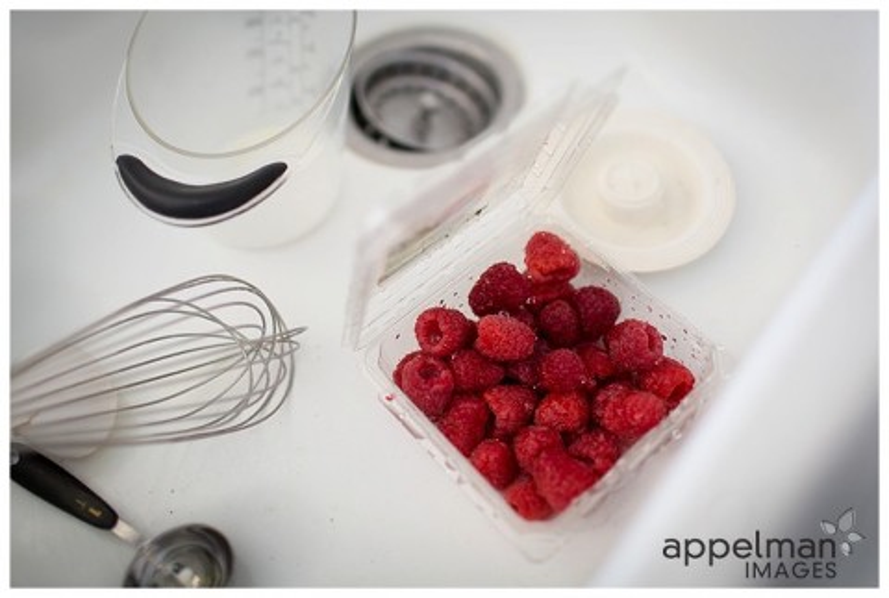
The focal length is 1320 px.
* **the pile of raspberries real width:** 0.104 m
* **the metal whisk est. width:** 0.061 m
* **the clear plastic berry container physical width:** 0.116 m
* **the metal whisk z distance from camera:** 0.570 m
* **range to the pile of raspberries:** 0.534 m
